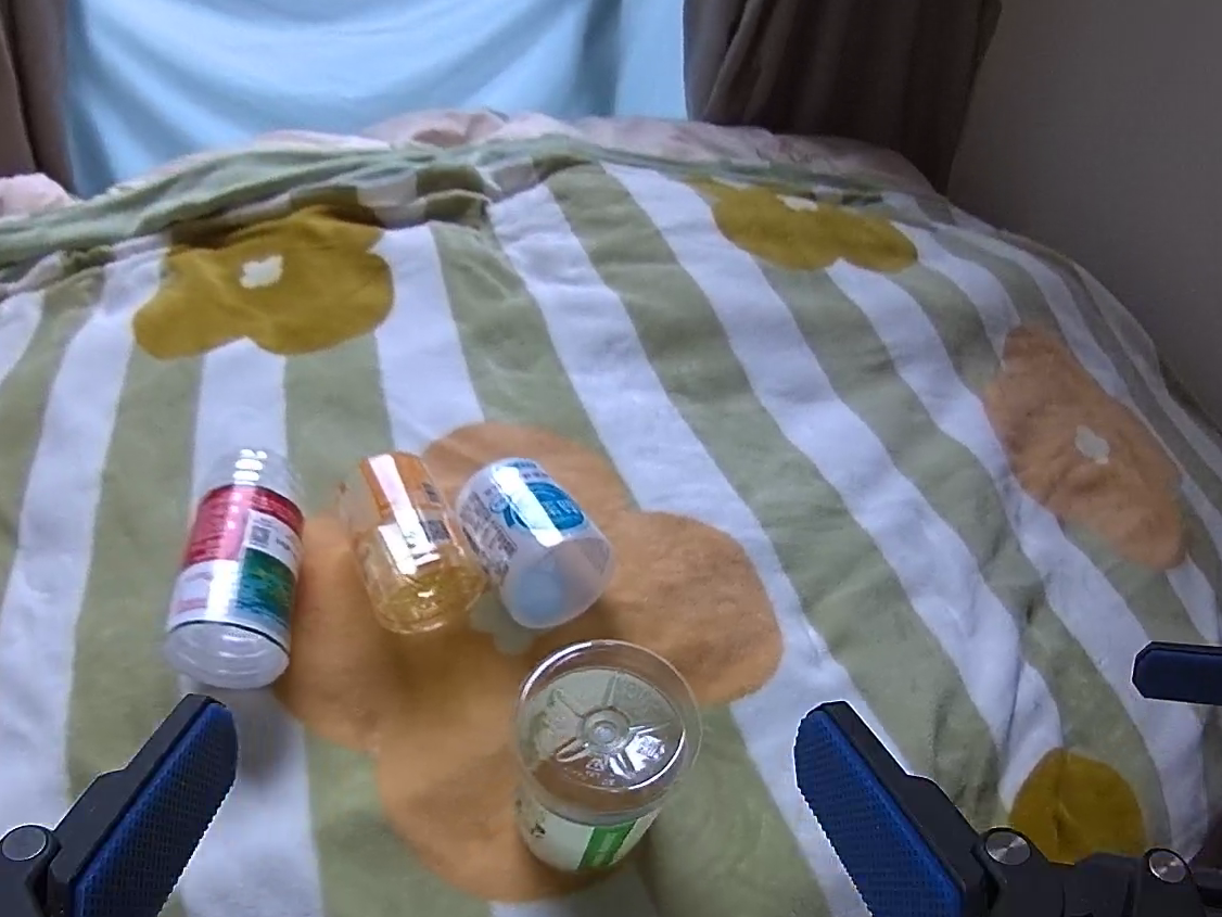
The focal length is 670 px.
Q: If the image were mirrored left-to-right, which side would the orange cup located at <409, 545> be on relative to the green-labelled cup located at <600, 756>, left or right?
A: right
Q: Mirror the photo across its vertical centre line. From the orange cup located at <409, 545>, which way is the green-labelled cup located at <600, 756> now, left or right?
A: left
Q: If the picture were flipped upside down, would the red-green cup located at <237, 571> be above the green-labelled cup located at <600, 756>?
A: no
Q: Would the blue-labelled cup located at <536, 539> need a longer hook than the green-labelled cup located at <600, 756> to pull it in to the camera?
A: yes
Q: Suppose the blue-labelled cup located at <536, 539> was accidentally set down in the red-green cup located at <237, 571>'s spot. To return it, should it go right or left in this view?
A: right
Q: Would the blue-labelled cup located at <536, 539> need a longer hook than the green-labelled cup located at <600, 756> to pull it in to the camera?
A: yes
